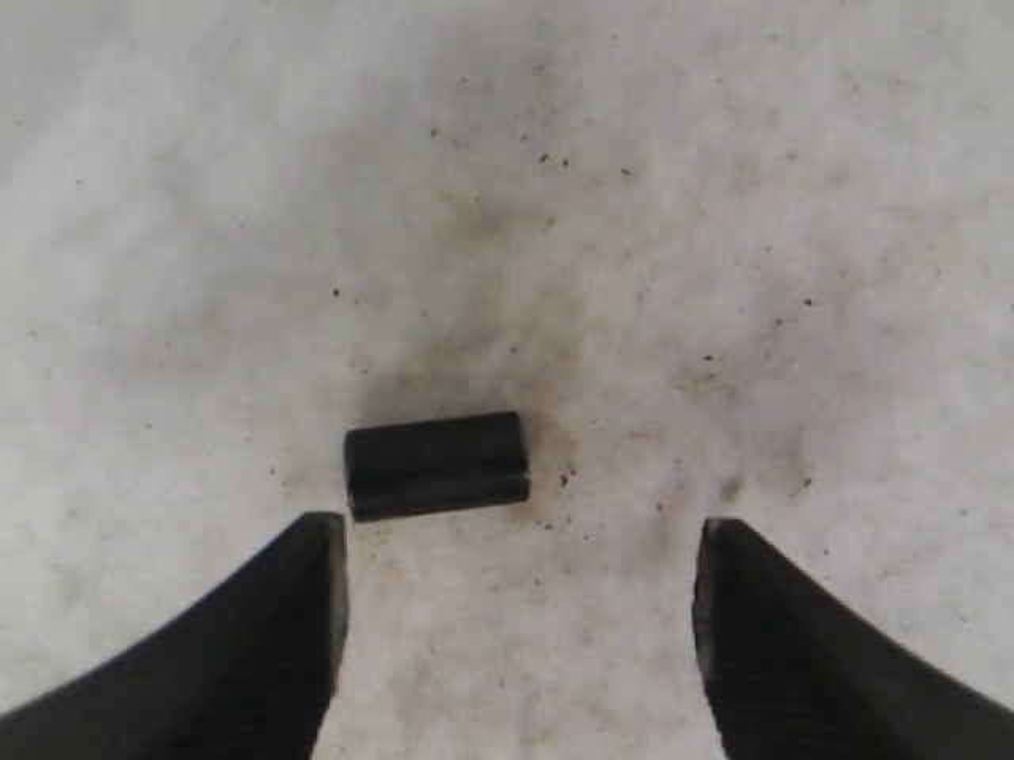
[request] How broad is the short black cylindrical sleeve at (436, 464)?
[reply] Around 1.7 cm, I'd say.
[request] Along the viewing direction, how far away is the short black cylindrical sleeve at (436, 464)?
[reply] 14.4 cm from the camera.
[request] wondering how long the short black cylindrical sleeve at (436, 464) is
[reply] About 3.4 cm.
